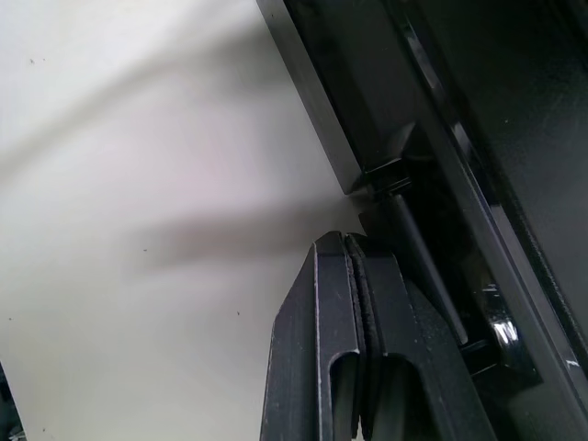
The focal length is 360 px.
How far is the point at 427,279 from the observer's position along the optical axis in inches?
2.93

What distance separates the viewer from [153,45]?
112 mm

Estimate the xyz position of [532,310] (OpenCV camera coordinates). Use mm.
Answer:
(42, 16, 63)

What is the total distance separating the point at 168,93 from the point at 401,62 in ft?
0.237

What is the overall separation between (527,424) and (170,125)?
113mm

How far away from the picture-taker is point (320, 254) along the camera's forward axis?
0.079 m

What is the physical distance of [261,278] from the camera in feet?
0.342

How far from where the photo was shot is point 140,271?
0.105 meters

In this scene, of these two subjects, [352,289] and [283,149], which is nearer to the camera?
[352,289]

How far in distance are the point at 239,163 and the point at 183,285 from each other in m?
0.039

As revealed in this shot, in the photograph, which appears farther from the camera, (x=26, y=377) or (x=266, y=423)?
(x=26, y=377)

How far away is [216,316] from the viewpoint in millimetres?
103

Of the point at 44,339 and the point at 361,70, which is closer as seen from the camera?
the point at 361,70

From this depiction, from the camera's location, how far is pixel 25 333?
0.102 meters

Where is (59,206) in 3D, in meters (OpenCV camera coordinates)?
(-0.068, -0.004, 0.106)

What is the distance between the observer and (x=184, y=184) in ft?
0.352

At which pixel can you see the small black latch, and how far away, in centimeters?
(395, 165), 7.8 centimeters

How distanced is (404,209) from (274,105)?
0.055m
